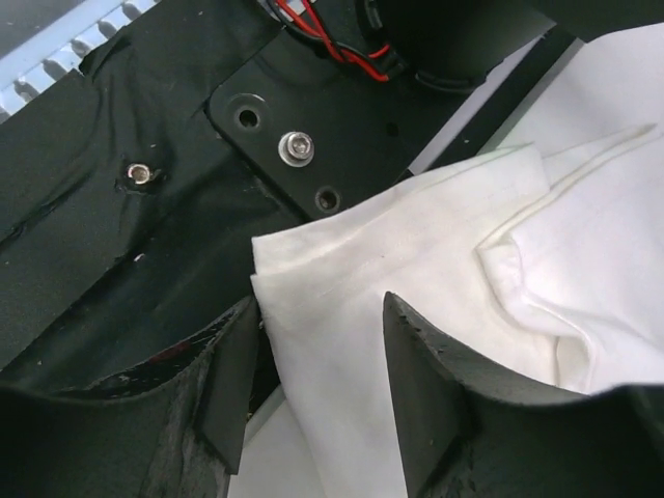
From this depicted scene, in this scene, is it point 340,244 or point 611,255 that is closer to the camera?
point 340,244

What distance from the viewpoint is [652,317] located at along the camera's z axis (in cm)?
21.7

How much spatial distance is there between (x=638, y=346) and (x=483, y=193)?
0.412 ft

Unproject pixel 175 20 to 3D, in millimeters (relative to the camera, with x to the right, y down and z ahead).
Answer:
(-53, -81, 141)

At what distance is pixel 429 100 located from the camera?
169mm

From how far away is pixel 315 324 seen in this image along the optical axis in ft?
0.502

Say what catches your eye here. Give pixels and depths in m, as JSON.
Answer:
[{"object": "black base plate", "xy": [156, 156], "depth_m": 0.136}]

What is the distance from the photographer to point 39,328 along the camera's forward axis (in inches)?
4.86

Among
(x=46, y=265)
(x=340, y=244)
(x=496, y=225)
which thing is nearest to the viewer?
(x=46, y=265)

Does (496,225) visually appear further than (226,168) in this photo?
Yes

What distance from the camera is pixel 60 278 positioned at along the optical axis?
126 millimetres

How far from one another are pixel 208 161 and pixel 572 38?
20.0cm

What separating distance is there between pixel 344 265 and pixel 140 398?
100 millimetres

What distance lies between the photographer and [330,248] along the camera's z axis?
152 millimetres

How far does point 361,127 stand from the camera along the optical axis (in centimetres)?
15.9

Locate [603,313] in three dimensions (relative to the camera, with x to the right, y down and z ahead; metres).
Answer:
(0.141, 0.031, 0.205)

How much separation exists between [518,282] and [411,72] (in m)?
0.105

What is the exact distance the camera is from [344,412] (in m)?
0.157
